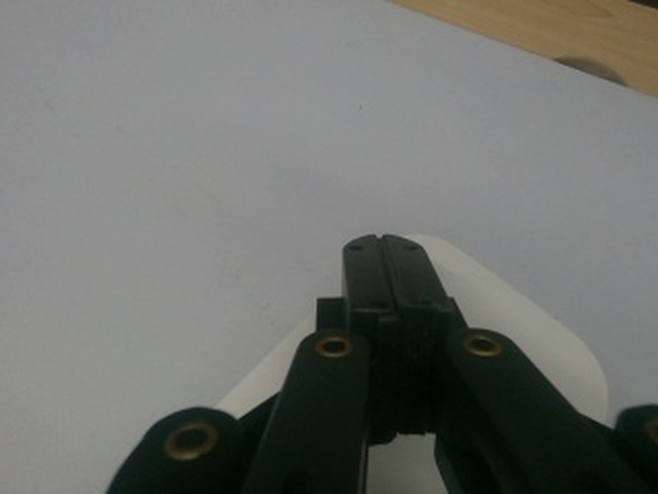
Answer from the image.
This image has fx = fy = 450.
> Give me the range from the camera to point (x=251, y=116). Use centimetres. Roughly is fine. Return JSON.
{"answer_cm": 19}
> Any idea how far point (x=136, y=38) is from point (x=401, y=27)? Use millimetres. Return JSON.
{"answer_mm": 127}
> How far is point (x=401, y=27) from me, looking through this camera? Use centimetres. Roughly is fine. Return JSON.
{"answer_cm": 21}
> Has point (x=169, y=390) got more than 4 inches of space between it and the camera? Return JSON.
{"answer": true}
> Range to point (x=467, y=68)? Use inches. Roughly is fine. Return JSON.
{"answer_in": 8}
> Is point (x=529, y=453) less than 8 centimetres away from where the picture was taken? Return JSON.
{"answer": true}
